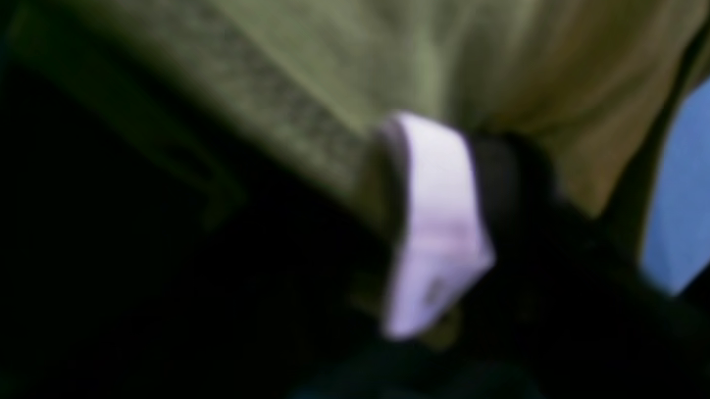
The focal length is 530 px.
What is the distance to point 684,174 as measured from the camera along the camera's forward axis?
0.739 feet

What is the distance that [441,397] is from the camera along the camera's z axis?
150 mm

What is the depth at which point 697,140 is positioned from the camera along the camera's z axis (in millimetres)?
231

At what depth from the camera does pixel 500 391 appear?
0.539 ft

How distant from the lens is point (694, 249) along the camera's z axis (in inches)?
9.48

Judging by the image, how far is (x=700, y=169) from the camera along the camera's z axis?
0.236m
